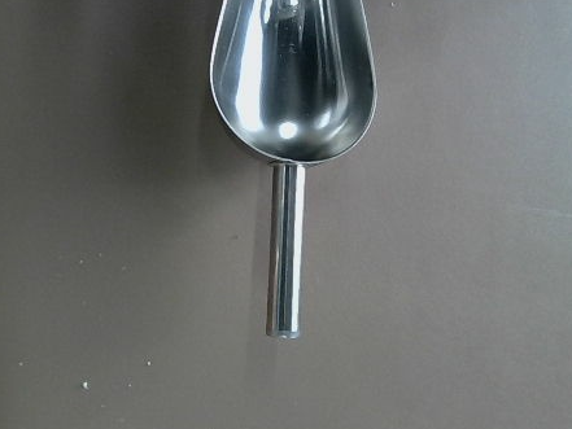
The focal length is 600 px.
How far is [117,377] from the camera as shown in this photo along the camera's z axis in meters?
0.352

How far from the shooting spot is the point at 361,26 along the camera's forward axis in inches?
13.99

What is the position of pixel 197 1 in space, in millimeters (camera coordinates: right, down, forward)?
(-53, -129, 358)

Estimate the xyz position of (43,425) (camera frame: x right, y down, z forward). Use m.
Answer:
(-0.138, 0.120, 0.342)

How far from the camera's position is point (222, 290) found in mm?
368

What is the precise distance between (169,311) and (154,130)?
0.357 ft

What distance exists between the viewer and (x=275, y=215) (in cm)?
33.0

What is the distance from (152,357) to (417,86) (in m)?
0.242

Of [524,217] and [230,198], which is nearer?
[230,198]

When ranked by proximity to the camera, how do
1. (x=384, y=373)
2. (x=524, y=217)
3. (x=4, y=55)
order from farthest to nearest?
(x=524, y=217) → (x=384, y=373) → (x=4, y=55)

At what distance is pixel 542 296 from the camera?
1.416 ft

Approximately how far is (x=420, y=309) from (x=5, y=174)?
271 mm

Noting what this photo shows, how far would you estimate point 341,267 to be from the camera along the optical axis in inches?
15.31

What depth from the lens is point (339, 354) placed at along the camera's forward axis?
15.37 inches

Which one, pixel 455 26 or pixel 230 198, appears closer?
pixel 230 198

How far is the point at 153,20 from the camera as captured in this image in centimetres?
35.1

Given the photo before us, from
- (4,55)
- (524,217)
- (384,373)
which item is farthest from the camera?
(524,217)

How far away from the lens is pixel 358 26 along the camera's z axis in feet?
1.166

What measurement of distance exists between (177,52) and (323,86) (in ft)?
0.295

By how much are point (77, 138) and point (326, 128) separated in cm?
14.4

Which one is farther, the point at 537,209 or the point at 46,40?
the point at 537,209

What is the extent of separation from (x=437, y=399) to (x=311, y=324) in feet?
0.347

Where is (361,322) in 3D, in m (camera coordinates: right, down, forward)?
(0.049, 0.070, 0.394)
